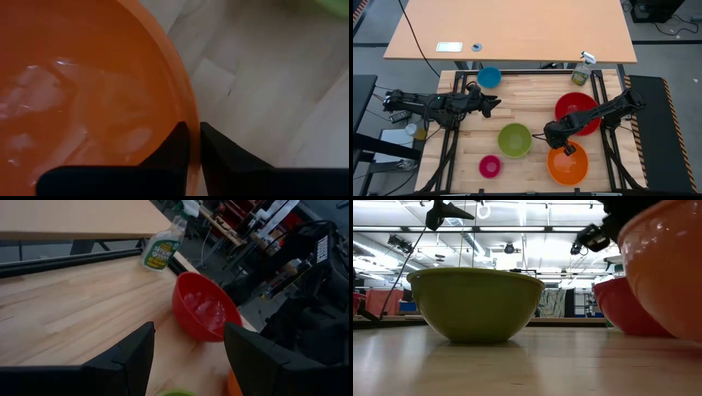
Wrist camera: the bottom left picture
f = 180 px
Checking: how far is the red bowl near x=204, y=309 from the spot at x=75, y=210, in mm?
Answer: 551
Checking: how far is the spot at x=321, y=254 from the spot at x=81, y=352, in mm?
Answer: 534
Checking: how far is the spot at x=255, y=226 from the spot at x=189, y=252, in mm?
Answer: 1131
